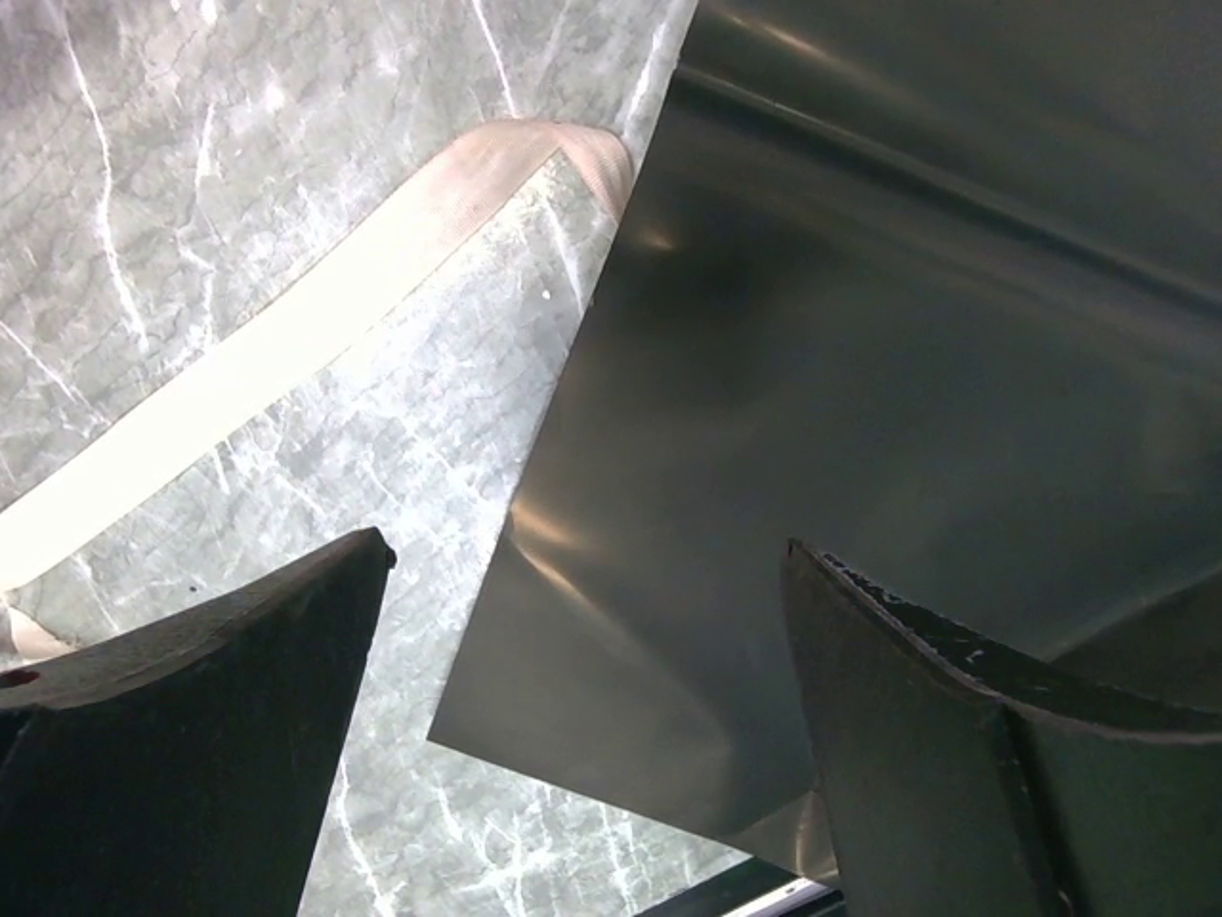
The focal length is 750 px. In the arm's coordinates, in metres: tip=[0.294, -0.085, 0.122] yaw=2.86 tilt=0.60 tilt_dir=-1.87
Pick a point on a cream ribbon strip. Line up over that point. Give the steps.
Cream ribbon strip: pixel (405, 239)
Where the gripper would land: (592, 423)
Gap right in the image ≈ -0.060 m
Gap up in the image ≈ 0.061 m
Image right, in the arm's axes = (cos(yaw), sin(yaw)) = (cos(2.86), sin(2.86)) = (-0.961, 0.278)
Image up, in the arm's axes = (-sin(yaw), cos(yaw)) = (-0.278, -0.961)
Move = gap right × image right + gap up × image up = -0.060 × (-0.961, 0.278) + 0.061 × (-0.278, -0.961) = (0.041, -0.075) m
Goal = tip + move = (0.294, -0.085) + (0.041, -0.075) = (0.335, -0.160) m
Length of the move = √(0.041² + (-0.075)²) = 0.085 m
Lined up before moving (within 0.02 m)? 0.085 ≥ 0.02, so no
